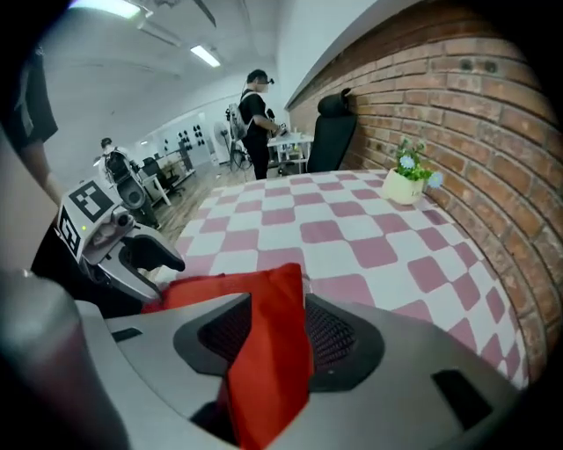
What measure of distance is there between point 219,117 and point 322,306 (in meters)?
5.12

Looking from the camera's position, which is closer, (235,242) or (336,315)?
(336,315)

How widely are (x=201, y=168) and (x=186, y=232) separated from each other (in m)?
5.22

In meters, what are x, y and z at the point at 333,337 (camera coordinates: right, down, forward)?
(0.036, 0.068, 0.067)

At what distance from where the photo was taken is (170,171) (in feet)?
10.36

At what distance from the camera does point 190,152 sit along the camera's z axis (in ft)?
12.77

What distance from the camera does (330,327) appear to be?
71 mm

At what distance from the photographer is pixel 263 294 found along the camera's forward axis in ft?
0.58

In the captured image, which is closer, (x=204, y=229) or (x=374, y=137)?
(x=204, y=229)

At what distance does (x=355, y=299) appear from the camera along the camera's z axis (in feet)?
0.53

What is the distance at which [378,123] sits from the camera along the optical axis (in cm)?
44.1

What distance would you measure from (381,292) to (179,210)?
292.1cm

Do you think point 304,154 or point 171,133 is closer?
point 304,154

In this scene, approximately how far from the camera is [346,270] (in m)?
0.20

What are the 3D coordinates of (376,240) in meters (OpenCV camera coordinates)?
(0.196, 0.021, 0.228)

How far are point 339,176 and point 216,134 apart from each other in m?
4.63

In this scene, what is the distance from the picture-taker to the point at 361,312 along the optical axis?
6.7 cm
